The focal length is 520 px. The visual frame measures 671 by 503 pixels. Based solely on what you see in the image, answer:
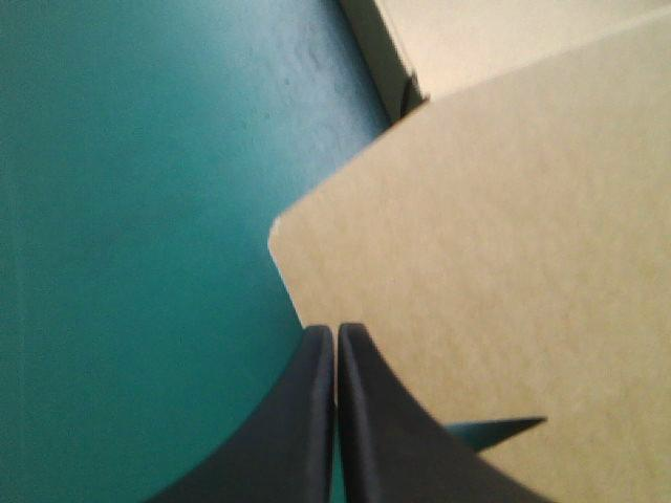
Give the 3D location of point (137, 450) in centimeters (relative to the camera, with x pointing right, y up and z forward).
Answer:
(-11.3, -13.2, 30.6)

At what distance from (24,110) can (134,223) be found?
10.9 centimetres

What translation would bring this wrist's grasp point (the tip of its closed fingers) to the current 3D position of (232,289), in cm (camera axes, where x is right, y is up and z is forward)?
(-6.3, -0.9, 20.2)

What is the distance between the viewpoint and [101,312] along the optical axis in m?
0.322

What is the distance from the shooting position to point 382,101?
339mm

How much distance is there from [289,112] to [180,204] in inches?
3.64

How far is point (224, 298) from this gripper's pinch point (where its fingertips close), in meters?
0.213

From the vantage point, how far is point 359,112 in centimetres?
33.8

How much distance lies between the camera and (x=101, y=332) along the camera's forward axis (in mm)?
320

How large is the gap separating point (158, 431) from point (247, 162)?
17.1cm

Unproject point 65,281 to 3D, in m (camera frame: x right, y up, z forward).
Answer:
(-0.165, -0.035, 0.326)

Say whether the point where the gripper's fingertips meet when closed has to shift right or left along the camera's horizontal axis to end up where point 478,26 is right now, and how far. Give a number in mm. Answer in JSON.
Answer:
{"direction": "right", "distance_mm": 95}

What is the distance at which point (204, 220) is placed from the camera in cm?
33.0

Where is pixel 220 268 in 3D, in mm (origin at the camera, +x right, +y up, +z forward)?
(-69, -27, 324)

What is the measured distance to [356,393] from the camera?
86 millimetres

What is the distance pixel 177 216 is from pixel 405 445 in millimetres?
284

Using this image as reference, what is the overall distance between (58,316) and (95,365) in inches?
1.53

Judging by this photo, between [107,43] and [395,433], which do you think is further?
[107,43]

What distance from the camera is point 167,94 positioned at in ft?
1.133

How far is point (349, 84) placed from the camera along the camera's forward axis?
34.2 cm

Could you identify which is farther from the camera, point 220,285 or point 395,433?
point 220,285

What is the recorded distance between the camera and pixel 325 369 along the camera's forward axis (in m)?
0.095

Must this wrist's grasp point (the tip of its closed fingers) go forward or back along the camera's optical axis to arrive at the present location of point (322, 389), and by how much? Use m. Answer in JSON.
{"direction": "back", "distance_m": 0.032}

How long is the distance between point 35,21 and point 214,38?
4.92 inches
